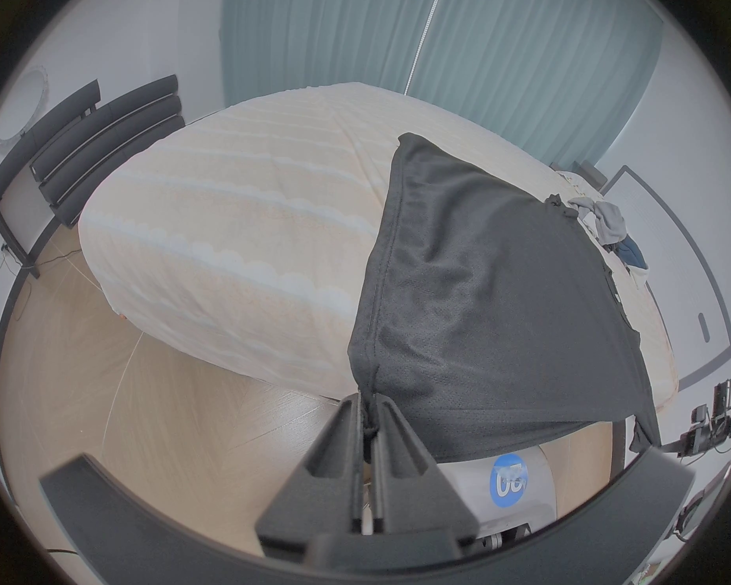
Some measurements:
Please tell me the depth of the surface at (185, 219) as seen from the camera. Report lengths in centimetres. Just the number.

13.9

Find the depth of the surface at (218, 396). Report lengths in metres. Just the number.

0.407

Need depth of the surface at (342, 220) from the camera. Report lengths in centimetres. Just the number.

17.5

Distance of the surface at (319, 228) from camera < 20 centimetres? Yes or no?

Yes

